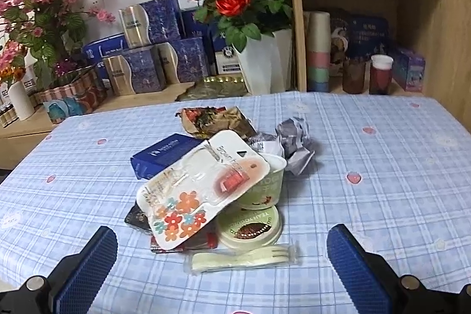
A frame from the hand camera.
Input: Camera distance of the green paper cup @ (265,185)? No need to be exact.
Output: about 13 inches
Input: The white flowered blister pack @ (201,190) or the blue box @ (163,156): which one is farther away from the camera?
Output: the blue box
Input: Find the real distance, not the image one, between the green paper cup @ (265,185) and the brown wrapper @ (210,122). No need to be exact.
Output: about 7 inches
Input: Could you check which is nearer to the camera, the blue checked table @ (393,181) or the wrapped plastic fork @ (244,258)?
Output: the wrapped plastic fork
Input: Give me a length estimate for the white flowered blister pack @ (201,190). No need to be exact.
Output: about 7 inches
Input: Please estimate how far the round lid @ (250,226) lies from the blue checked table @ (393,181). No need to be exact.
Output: about 10 inches
